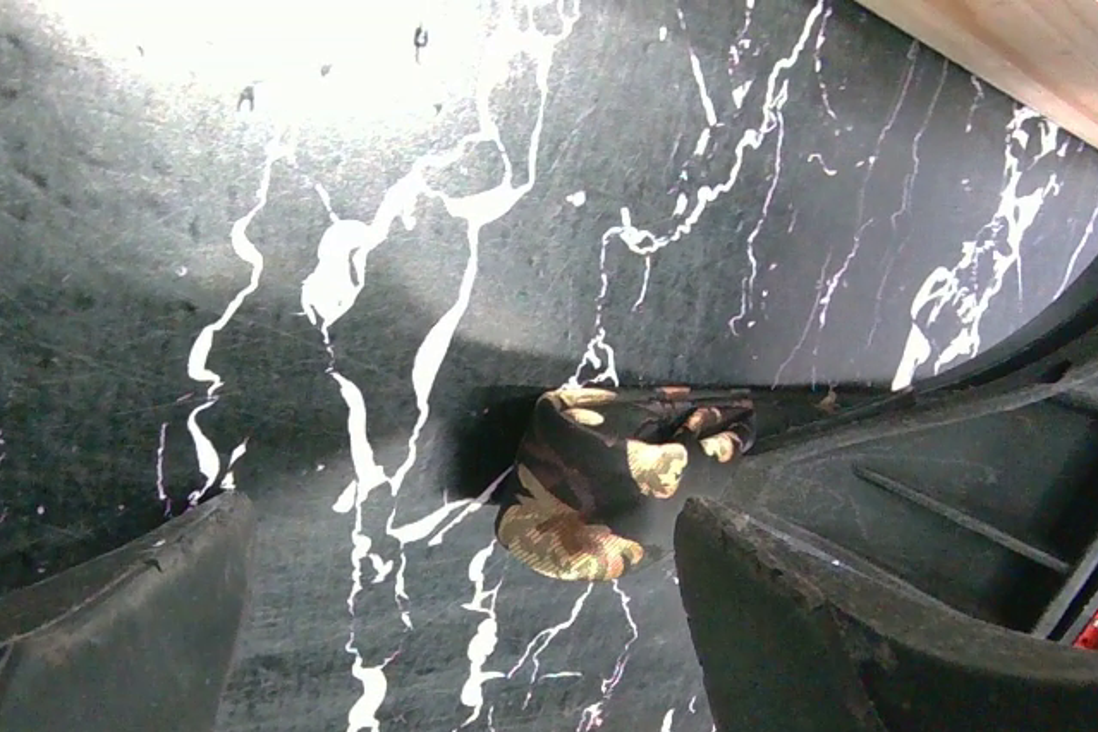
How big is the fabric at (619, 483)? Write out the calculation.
True size ≈ 4.9 cm
Edges: (506, 483), (722, 483)
Apparent size = 722 - 506 = 216 px
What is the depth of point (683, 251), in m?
0.187
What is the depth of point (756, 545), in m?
0.110
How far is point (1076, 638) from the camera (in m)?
0.163
